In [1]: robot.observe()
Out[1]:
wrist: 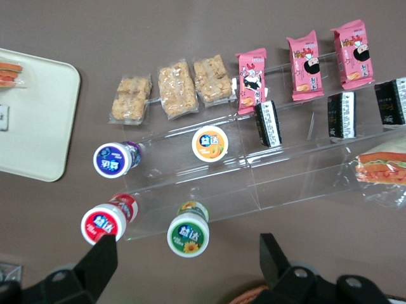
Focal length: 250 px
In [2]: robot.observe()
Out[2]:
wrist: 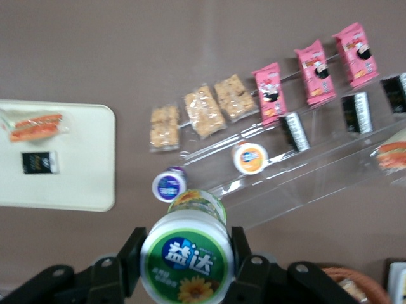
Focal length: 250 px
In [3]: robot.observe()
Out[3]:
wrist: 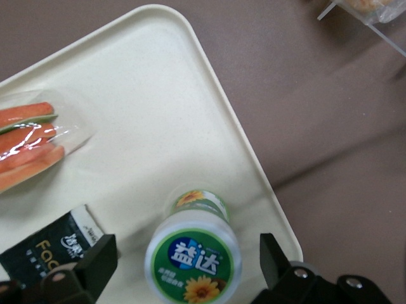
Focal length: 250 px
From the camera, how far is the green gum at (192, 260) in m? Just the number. 0.131
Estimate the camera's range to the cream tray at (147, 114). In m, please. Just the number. 0.210
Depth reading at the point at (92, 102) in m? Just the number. 0.210
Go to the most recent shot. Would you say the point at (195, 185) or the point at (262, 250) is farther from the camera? point at (195, 185)
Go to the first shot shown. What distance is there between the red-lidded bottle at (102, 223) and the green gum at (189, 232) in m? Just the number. 0.113
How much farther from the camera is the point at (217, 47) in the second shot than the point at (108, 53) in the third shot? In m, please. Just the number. 0.368
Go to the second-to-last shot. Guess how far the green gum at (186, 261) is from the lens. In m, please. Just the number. 0.132
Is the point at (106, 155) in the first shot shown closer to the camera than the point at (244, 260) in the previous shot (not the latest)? Nope
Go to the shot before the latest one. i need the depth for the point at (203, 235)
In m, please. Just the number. 0.130
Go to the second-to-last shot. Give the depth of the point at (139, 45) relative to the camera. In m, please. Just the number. 0.579
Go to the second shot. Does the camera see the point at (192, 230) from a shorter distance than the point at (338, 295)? Nope
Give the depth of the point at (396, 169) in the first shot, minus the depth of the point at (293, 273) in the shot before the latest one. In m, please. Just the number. 0.228
